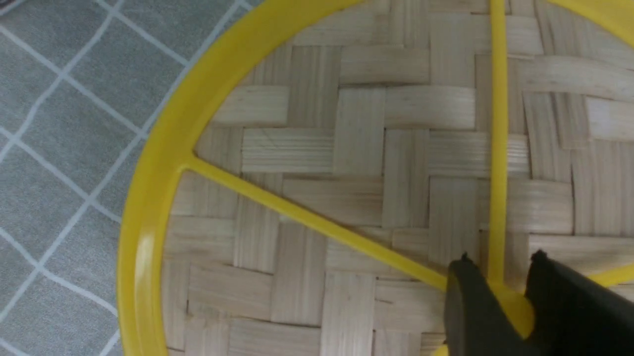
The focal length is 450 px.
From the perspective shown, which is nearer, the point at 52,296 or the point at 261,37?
the point at 261,37

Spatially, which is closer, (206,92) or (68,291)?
(206,92)

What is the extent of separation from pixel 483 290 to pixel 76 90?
206mm

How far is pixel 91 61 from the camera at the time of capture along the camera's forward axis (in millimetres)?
216

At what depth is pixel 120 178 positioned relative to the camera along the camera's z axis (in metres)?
0.212

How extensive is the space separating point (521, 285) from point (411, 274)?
0.029 m

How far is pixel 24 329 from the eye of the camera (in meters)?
0.211

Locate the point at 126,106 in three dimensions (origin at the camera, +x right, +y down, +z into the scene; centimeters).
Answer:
(-9.5, -3.8, 21.4)

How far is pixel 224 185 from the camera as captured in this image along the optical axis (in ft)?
0.445

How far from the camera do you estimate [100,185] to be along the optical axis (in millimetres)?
212

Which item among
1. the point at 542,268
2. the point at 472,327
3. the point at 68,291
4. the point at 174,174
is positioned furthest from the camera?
the point at 68,291

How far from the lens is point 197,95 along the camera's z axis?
0.459ft

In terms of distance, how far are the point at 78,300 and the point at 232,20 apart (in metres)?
0.149

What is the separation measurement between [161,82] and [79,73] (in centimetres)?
4.0

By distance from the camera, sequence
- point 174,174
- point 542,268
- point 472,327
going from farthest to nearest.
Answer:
1. point 174,174
2. point 542,268
3. point 472,327

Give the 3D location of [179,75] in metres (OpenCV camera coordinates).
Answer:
(-0.070, -0.052, 0.213)

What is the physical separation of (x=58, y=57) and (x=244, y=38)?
130mm

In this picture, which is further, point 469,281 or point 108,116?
point 108,116

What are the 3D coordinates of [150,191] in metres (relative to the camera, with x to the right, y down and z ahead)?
(-0.054, 0.002, 0.139)

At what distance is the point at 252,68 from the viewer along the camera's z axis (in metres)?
0.141

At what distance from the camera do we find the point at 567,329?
0.087m

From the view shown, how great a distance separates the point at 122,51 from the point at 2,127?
70 millimetres

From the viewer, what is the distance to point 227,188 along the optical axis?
135 mm
